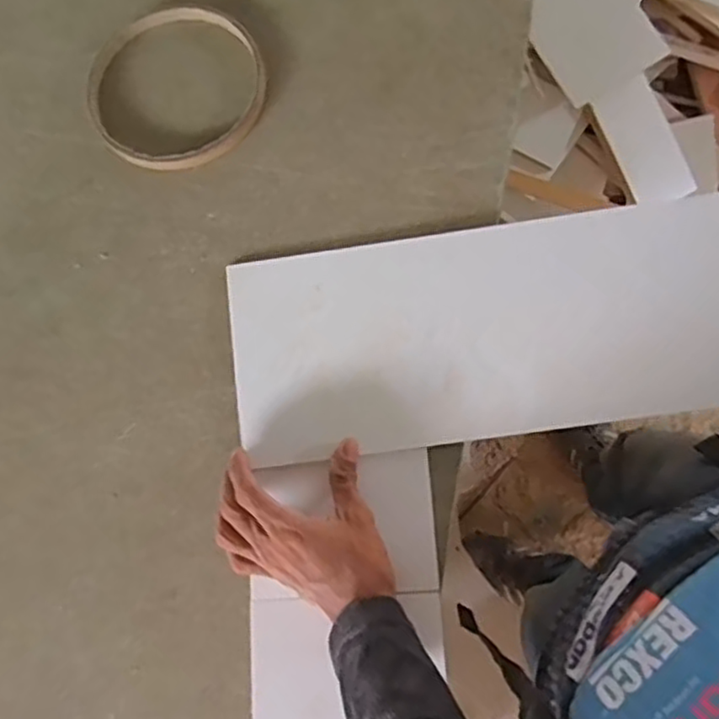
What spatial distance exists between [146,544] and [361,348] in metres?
0.240

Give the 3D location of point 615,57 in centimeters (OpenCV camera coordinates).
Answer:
(43.0, -50.6, 111.9)

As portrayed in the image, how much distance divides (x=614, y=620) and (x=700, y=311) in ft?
0.883

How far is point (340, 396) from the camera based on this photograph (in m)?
0.559

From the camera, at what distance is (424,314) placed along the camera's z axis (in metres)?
0.560

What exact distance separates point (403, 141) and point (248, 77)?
15.7cm

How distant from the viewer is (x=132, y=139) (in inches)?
24.02

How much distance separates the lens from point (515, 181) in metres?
1.043

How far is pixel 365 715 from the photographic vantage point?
43.3 cm

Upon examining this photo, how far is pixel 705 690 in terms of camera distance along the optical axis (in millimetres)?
359

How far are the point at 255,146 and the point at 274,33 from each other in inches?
4.48

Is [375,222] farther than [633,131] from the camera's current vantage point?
No

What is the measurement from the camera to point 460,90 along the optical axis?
0.613m

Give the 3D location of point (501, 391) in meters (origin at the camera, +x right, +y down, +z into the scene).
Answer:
(0.116, 0.026, 0.552)

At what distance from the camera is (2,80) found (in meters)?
0.631

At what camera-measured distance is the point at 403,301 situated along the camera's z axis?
1.843 ft

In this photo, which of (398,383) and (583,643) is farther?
(398,383)

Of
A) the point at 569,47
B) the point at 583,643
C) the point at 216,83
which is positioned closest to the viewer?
the point at 583,643

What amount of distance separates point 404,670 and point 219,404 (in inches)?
10.09

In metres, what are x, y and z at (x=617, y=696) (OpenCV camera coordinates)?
(0.147, 0.191, 0.386)

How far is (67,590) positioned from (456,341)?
1.232 feet

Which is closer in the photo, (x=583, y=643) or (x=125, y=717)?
(x=583, y=643)

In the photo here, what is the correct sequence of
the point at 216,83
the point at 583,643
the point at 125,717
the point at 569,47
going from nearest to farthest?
the point at 583,643
the point at 125,717
the point at 216,83
the point at 569,47
